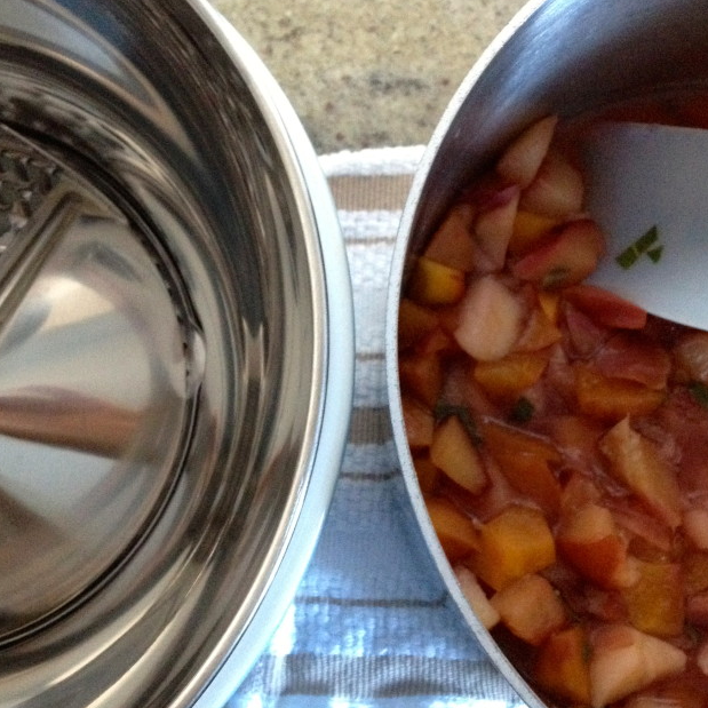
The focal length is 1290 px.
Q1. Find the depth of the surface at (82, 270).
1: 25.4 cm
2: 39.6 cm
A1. 2: 39.6 cm

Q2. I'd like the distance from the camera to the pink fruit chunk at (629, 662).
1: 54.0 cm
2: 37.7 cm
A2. 2: 37.7 cm

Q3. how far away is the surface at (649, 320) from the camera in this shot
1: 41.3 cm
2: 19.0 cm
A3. 1: 41.3 cm

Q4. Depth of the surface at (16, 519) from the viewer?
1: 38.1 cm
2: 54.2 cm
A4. 1: 38.1 cm

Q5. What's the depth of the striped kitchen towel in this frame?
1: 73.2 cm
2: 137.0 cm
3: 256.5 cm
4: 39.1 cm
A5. 4: 39.1 cm

